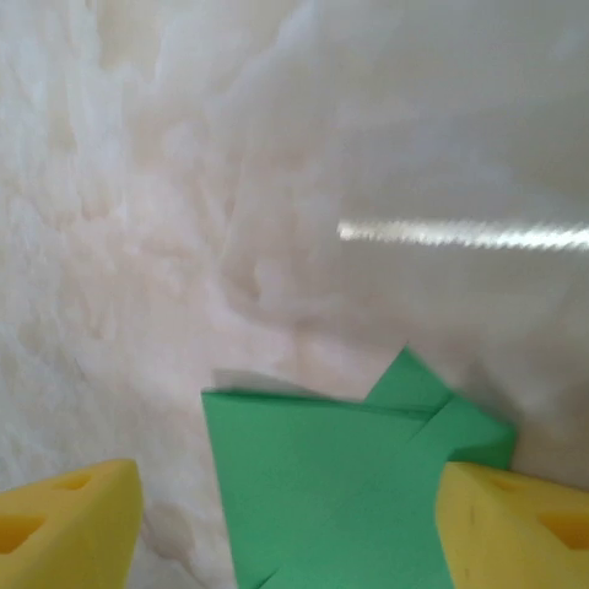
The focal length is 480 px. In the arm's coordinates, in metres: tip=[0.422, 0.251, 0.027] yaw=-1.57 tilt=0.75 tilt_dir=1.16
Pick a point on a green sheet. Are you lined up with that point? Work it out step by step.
Green sheet: at (330, 481)
Going straight down, the gripper lands at: (345, 448)
Error right in the image ≈ -0.005 m
Error up in the image ≈ -0.010 m
Image right, in the arm's axes = (cos(yaw), sin(yaw)) = (cos(-1.57), sin(-1.57)) = (0.001, -1.000)
Image up, in the arm's axes = (-sin(yaw), cos(yaw)) = (1.000, 0.001)
Move = error right × image right + error up × image up = -0.005 × (0.001, -1.000) + (-0.010) × (1.000, 0.001) = (-0.010, 0.005) m
Goal = tip + move = (0.422, 0.251) + (-0.010, 0.005) = (0.412, 0.256) m
Length of the move = √((-0.010)² + 0.005²) = 0.011 m
Lined up (within 0.02 m)? 0.011 < 0.02, so yes
